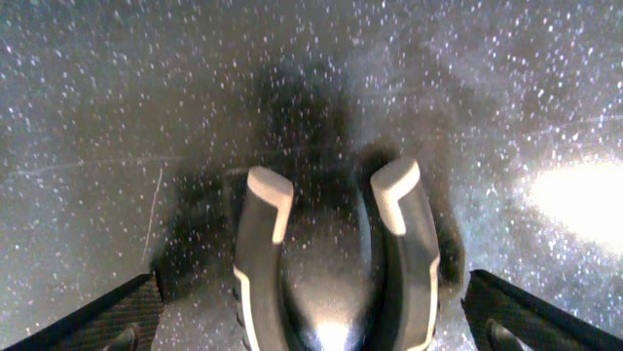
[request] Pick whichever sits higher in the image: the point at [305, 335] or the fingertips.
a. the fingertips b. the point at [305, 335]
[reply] a.
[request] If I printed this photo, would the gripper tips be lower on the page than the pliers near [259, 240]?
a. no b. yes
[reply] b.
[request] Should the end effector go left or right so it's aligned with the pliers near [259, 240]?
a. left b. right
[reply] a.
